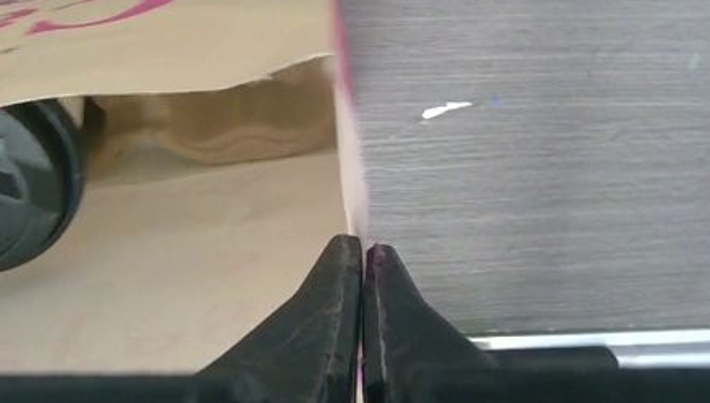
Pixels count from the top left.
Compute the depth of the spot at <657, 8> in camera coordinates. 37.2 cm
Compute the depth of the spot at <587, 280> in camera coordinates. 44.6 cm
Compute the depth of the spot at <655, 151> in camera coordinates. 40.9 cm
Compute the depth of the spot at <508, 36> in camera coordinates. 37.6 cm
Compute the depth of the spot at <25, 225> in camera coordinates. 29.7 cm
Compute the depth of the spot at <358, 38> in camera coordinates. 37.3 cm
